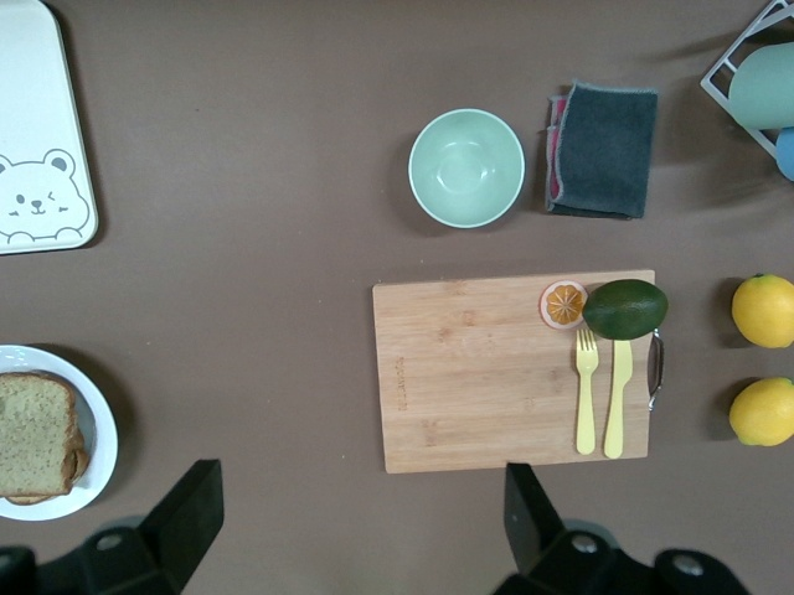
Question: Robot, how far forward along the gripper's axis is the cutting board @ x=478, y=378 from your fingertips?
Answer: Close to 406 millimetres.

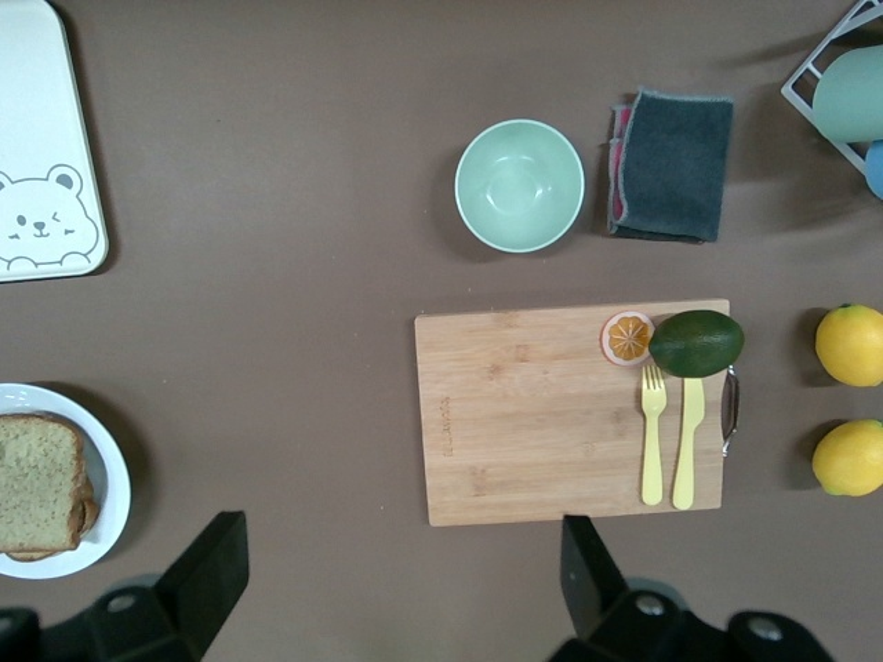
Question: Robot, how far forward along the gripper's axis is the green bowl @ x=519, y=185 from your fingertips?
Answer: Close to 388 millimetres.

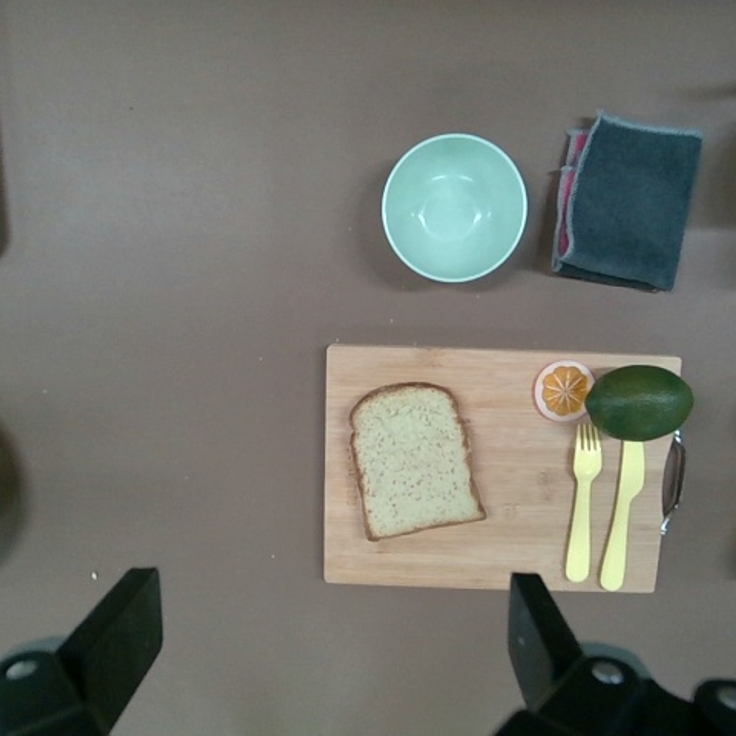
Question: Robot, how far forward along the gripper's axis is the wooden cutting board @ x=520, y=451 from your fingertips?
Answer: Close to 394 millimetres.

